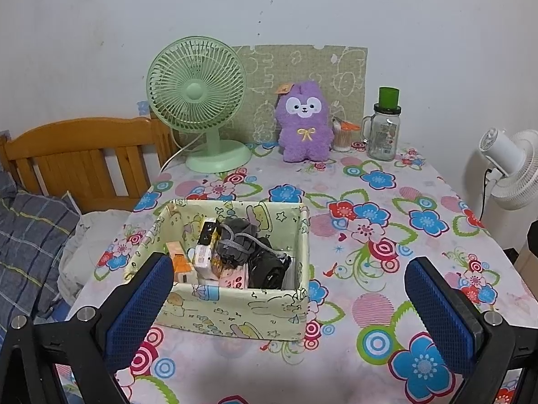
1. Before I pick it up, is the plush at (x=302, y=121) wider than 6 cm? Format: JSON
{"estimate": true}
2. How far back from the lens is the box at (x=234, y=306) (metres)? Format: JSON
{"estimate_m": 0.251}
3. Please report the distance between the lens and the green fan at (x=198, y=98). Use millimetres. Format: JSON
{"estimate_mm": 532}
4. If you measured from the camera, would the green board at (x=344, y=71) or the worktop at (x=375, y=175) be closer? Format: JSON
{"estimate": "worktop"}
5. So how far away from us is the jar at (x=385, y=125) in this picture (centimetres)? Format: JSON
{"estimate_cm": 66.6}
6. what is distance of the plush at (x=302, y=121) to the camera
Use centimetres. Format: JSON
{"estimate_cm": 68.2}
